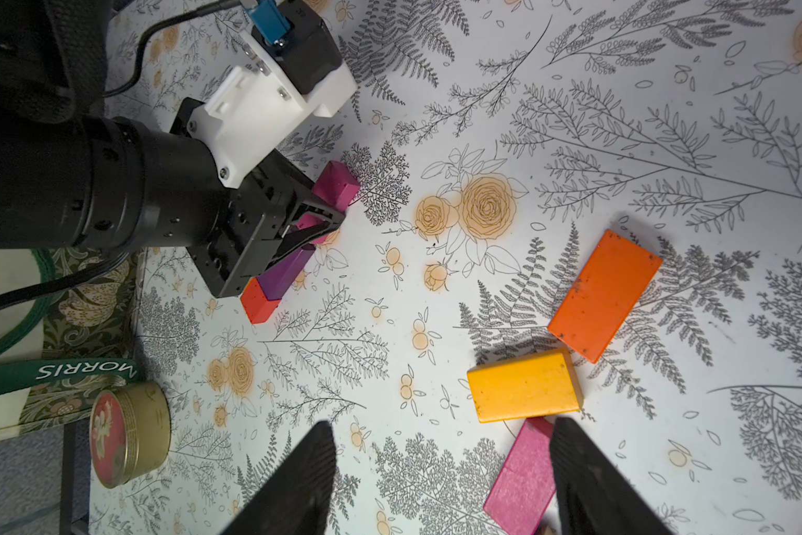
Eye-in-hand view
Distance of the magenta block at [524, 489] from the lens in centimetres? 19.5 centimetres
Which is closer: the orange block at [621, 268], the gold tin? The orange block
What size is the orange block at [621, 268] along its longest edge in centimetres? 5.9 centimetres
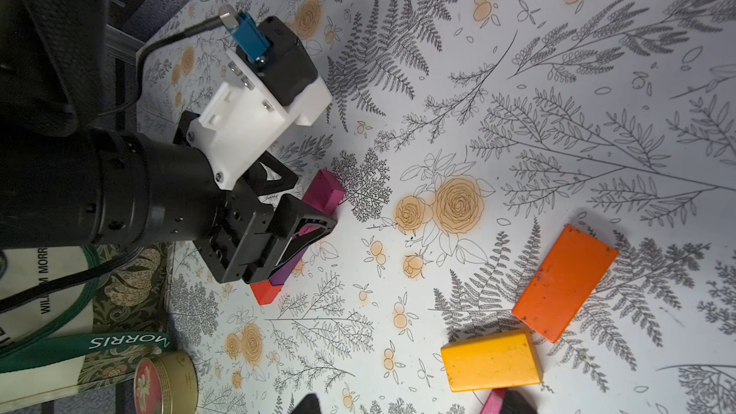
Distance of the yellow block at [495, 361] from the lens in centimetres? 18.6 centimetres
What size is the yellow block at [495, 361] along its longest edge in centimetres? 6.0 centimetres
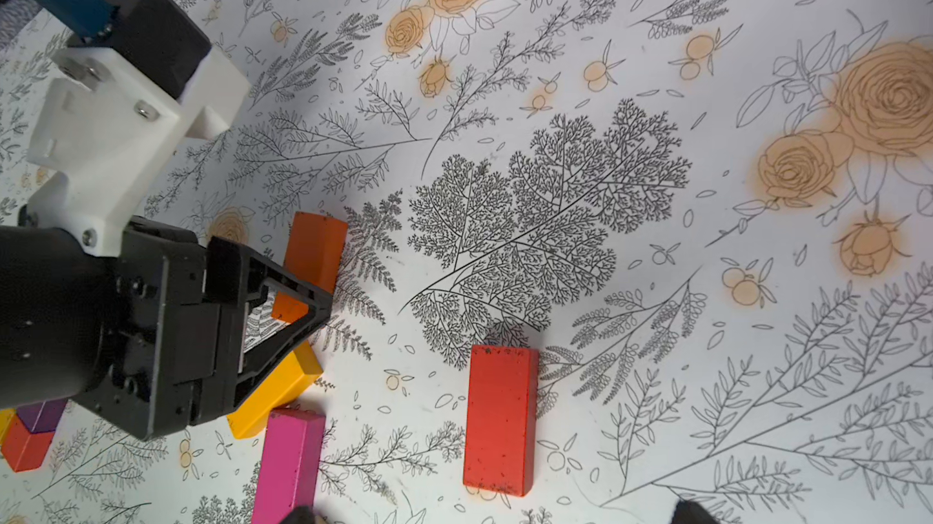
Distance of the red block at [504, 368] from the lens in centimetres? 19.9 centimetres
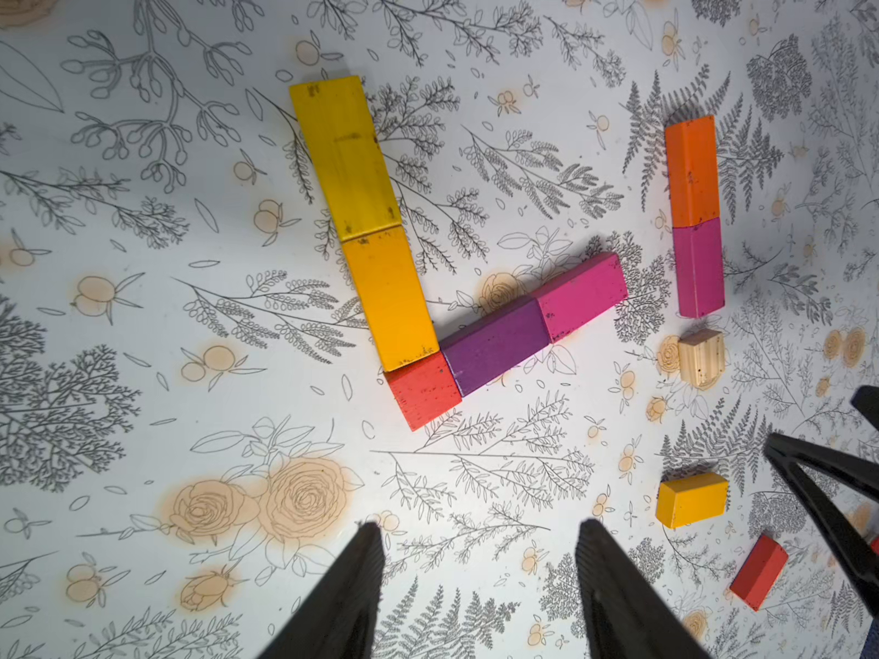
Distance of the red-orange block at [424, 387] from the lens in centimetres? 18.8 centimetres
